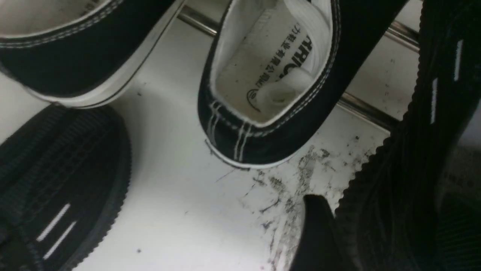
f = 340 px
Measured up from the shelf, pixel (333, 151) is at 0.0 cm.
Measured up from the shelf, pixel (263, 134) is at 15.2 cm.
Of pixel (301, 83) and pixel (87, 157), pixel (301, 83) is higher.
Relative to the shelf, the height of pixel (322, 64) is 13.9 cm.
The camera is 28.2 cm above the shelf.
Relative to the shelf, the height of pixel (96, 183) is 4.0 cm.
